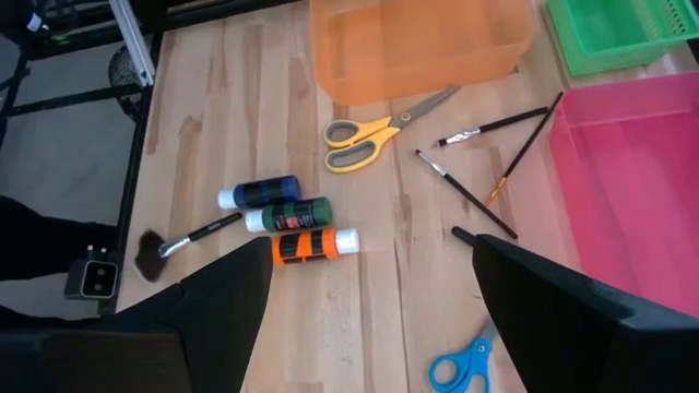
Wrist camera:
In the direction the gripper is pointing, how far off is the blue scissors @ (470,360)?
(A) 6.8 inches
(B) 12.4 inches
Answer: A
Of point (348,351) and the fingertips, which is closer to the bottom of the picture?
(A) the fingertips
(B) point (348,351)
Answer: B
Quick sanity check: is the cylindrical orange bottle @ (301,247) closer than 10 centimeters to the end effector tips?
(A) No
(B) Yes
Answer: A
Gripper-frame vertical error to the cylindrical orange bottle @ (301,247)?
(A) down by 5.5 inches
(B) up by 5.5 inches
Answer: A
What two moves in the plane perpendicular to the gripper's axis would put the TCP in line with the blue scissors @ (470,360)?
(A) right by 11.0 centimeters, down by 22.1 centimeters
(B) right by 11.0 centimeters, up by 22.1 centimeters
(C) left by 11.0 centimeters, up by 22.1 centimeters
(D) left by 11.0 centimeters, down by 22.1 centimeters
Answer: A
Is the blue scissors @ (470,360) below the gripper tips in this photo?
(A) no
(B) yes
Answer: B
